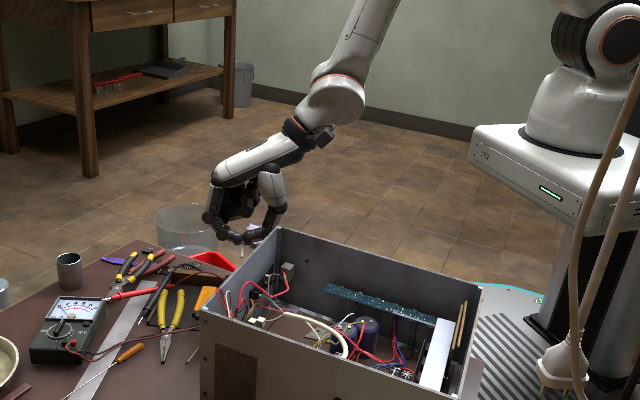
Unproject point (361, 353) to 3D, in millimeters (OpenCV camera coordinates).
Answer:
(58, 215, 761)

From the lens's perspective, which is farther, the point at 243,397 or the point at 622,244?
the point at 622,244

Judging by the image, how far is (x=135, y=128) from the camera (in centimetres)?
307.3

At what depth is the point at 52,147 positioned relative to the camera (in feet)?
8.884

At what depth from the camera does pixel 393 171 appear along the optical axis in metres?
2.835

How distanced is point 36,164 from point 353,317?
7.162 ft

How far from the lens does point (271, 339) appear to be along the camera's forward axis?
597mm

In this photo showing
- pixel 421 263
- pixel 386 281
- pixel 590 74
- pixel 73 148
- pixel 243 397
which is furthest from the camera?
pixel 73 148

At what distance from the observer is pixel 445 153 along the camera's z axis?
3.173m

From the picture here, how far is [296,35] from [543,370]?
3.446 m

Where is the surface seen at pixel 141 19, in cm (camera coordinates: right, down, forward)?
(-80.0, -80.9, 243.8)

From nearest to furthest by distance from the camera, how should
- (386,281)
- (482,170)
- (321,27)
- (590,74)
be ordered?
(386,281) → (590,74) → (482,170) → (321,27)

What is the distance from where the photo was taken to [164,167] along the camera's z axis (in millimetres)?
2607

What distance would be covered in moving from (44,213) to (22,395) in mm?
1605

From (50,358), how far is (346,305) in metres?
0.410

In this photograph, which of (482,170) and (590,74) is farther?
(482,170)

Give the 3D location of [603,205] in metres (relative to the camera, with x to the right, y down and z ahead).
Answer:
(0.391, 0.008, 0.751)

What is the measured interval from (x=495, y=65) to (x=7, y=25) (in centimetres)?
255.4

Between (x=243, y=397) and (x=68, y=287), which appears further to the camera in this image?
(x=68, y=287)

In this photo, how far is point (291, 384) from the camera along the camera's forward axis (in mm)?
610

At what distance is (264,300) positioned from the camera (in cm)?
83.5

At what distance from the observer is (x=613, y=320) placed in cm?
108.2

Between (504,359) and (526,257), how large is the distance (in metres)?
1.051
